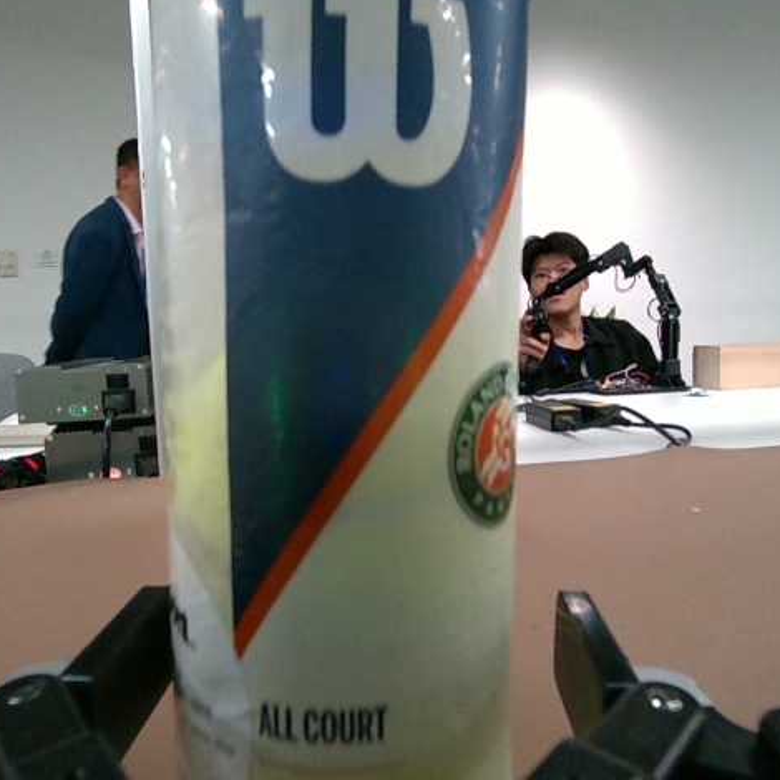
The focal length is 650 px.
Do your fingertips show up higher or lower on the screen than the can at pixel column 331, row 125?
Lower.
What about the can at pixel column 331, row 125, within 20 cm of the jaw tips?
Yes.
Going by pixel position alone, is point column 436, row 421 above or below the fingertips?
Above.
